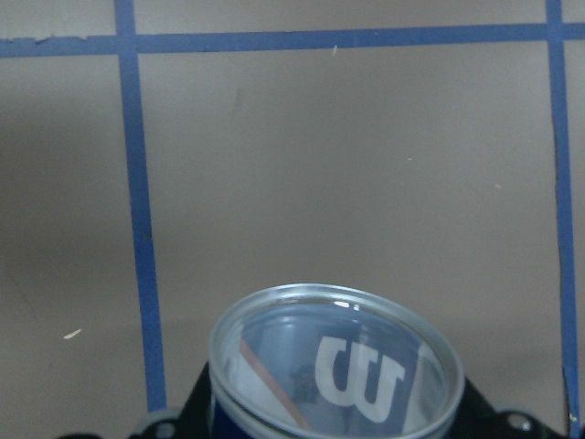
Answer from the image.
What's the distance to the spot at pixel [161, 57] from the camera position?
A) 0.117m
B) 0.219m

B

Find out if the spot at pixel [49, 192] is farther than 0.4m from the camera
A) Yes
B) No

B

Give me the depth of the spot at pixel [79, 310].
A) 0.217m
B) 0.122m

A

